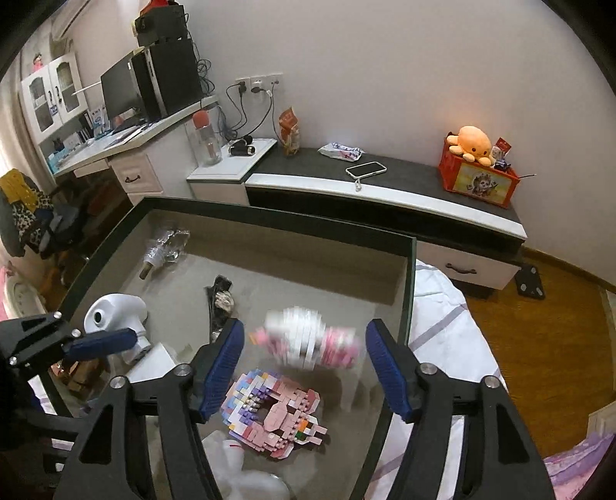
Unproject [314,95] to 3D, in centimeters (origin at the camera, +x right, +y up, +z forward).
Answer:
(4.8, 74.0, 85.1)

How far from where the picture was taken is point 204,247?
22.7 centimetres

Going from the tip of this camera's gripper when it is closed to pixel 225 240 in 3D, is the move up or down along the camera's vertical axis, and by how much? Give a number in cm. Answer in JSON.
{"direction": "up", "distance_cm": 5.9}

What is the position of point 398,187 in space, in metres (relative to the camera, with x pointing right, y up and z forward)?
(0.358, 0.287, 0.808)

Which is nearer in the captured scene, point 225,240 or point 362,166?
point 225,240

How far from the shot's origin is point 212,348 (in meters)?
0.088

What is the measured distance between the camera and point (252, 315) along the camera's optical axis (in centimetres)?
18.4

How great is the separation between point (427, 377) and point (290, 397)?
83 mm

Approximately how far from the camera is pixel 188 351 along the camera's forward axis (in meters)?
0.166

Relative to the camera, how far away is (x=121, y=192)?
1.739m

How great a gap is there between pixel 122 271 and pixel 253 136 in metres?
1.110

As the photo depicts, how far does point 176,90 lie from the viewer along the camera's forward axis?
0.720m

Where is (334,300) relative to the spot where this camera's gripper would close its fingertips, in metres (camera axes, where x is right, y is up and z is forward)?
(0.024, 0.007, 0.057)

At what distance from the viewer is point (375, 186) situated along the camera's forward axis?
0.816 metres

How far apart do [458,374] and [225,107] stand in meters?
1.320

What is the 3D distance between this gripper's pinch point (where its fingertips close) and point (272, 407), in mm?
50

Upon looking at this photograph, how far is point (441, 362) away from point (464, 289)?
40.53 inches

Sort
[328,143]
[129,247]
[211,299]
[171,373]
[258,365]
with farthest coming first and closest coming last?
[328,143], [129,247], [211,299], [258,365], [171,373]

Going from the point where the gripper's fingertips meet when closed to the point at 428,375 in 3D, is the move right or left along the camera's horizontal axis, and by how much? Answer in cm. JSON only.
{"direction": "right", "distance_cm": 4.2}

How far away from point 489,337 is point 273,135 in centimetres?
140.3

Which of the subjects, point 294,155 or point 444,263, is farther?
point 294,155

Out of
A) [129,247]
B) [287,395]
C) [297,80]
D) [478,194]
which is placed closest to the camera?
[287,395]

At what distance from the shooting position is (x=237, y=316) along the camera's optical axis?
18.4cm

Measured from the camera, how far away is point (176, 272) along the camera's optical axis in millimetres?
217

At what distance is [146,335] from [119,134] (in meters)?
1.280

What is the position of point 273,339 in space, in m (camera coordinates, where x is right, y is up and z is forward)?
(-0.017, -0.044, 0.131)

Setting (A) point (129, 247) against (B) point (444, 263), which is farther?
(B) point (444, 263)
